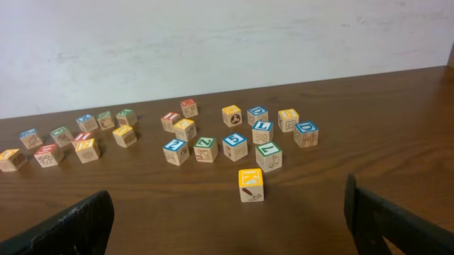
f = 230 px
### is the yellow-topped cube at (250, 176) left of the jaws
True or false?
false

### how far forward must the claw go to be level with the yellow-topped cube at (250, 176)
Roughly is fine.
Close to 17 centimeters.

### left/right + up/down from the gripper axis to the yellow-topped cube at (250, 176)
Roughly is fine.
Shift 3 centimeters to the right and 11 centimeters down.

